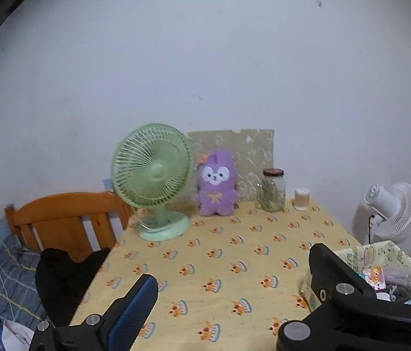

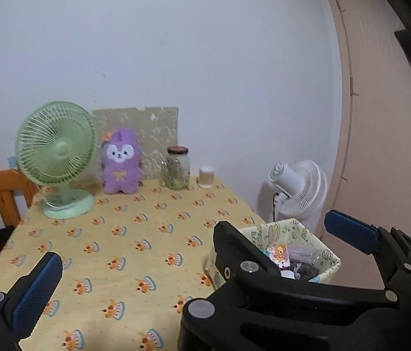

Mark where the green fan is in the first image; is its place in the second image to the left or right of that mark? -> Left
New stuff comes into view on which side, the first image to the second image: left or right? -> Right
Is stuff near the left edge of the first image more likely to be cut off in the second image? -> Yes
